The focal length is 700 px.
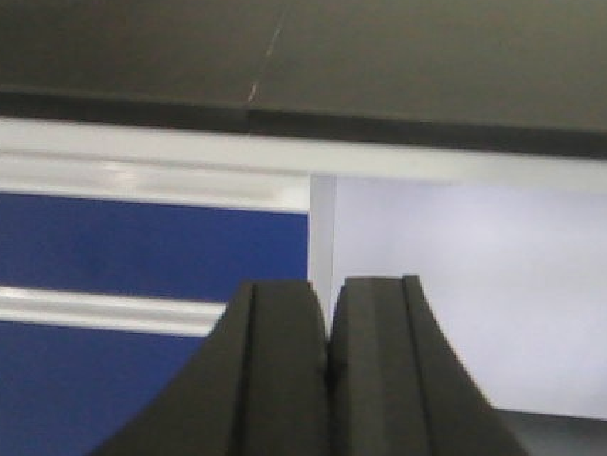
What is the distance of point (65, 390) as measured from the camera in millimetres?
716

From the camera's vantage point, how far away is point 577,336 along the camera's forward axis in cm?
103.6

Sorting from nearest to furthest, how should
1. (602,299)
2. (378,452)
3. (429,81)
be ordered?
1. (378,452)
2. (429,81)
3. (602,299)

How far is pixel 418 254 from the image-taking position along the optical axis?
980 millimetres

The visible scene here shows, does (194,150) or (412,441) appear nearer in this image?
(412,441)

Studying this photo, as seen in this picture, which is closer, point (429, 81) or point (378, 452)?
point (378, 452)

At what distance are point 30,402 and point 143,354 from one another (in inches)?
5.93

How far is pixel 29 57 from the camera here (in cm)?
54.4

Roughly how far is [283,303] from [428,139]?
0.374 meters

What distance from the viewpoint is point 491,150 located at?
1.533 ft

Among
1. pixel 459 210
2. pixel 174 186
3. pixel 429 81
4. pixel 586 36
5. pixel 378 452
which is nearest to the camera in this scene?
pixel 378 452

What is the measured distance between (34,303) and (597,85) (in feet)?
1.691

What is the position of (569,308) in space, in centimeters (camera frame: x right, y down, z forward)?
(37.8, 11.3, 100.6)

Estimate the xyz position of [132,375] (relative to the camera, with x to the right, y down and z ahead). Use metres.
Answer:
(-0.162, 0.139, 0.691)

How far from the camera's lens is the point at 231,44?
0.566m

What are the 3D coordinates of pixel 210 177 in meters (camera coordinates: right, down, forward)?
(-0.072, -0.039, 0.539)

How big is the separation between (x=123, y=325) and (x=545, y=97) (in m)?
0.414

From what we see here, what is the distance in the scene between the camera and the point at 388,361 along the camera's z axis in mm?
97

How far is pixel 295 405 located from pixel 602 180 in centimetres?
43.0

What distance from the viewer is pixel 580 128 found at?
46.4 cm

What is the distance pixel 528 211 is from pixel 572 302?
17.2cm

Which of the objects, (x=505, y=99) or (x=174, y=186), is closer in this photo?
(x=505, y=99)

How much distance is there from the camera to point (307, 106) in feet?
1.583
